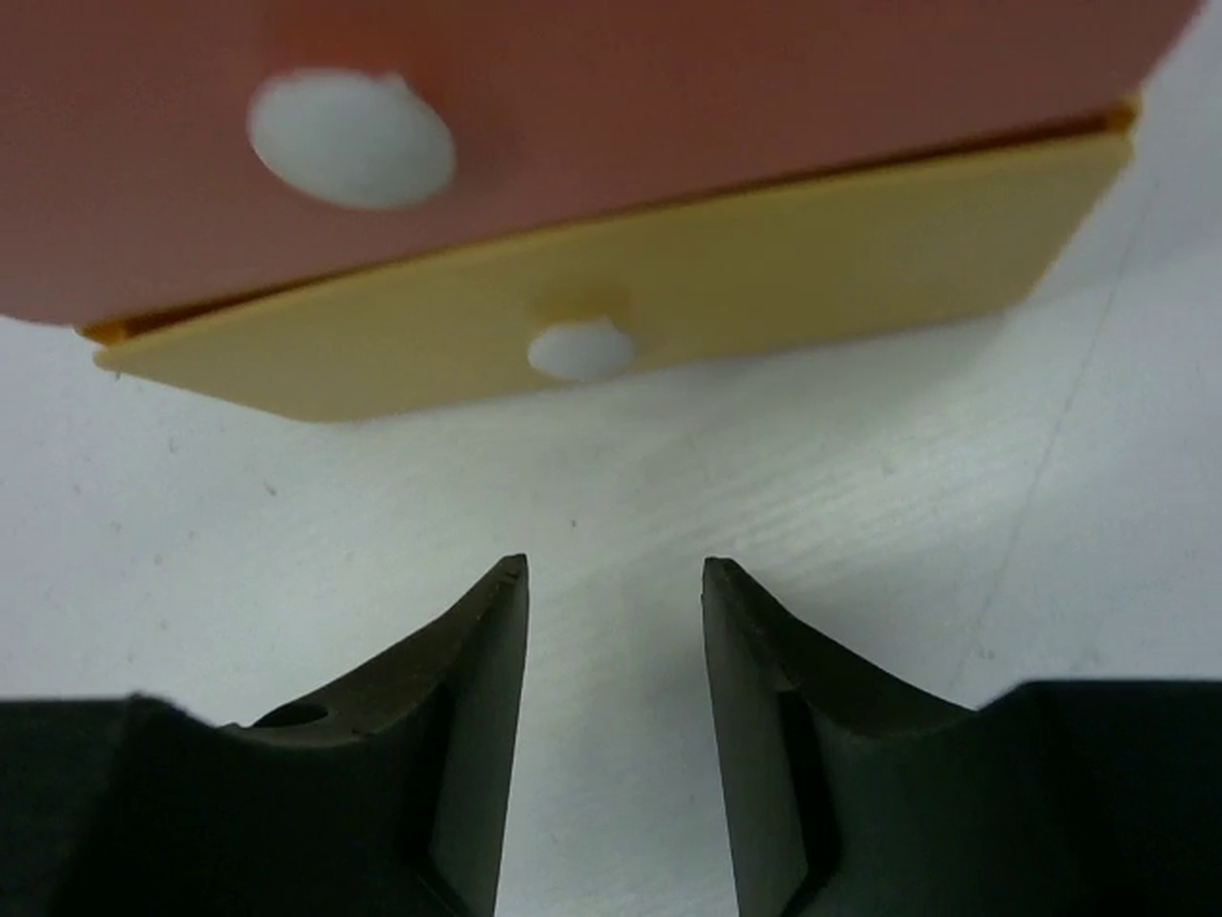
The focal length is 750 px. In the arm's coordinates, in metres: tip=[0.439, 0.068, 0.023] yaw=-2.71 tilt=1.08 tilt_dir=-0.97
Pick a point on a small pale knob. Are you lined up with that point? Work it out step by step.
Small pale knob: at (350, 138)
Going straight down, the gripper lands at: (654, 588)
Error right in the picture ≈ -0.003 m
Error up in the picture ≈ 0.043 m
Picture right, in the arm's axes = (cos(yaw), sin(yaw)) = (cos(-2.71), sin(-2.71)) = (-0.908, -0.418)
Picture up, in the arm's axes = (-sin(yaw), cos(yaw)) = (0.418, -0.908)
Move = error right × picture right + error up × picture up = -0.003 × (-0.908, -0.418) + 0.043 × (0.418, -0.908) = (0.021, -0.038) m
Goal = tip + move = (0.439, 0.068) + (0.021, -0.038) = (0.460, 0.030) m
Length of the move = √(0.021² + (-0.038)²) = 0.043 m
Lined up (within 0.02 m)? 0.043 ≥ 0.02, so no
